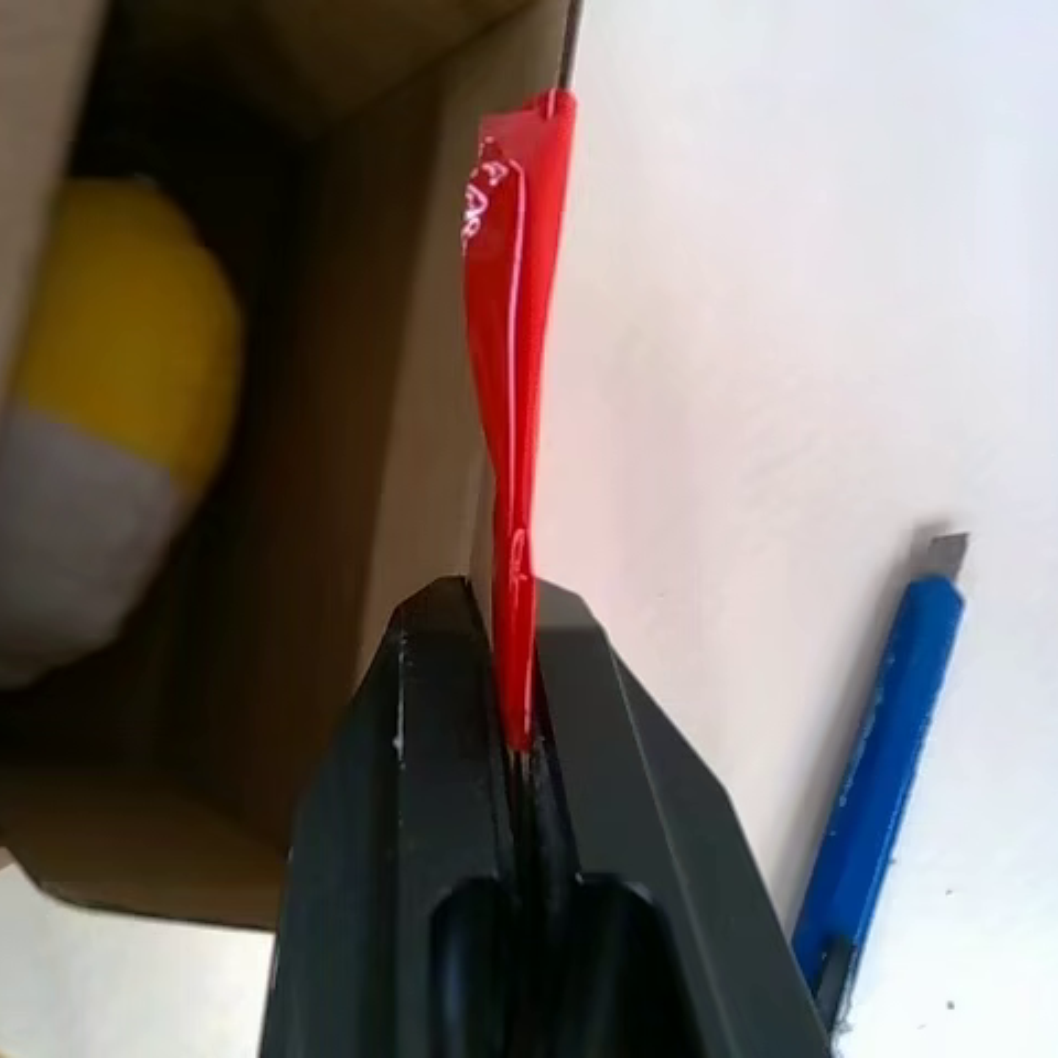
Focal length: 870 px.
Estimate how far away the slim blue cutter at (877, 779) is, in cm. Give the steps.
Actual size ~ 1.4 cm
Opposite edges: (844, 770), (908, 789)
Apparent size = sqrt((908 - 844)**2 + (789 - 770)**2) = 67 px
Distance from the camera = focal length * actual size / apparent size = 870 * 1.4 / 67 = 18.2 cm
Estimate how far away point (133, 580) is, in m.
0.141
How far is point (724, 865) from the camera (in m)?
0.060
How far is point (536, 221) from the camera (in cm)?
6.7
